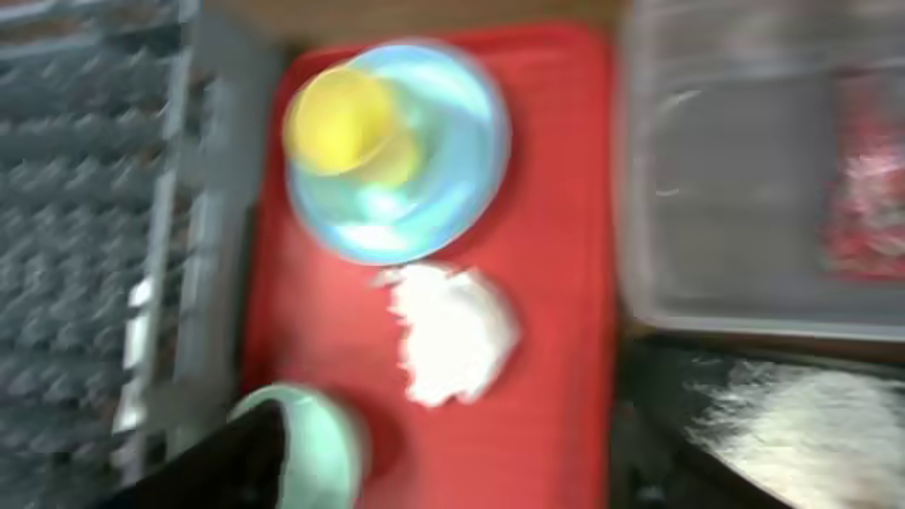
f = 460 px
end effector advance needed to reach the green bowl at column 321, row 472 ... 17.6 centimetres
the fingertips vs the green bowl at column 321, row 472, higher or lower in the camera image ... higher
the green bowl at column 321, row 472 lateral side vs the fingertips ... left
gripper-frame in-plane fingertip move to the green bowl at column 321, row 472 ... left: 9.8 centimetres, then down: 22.8 centimetres
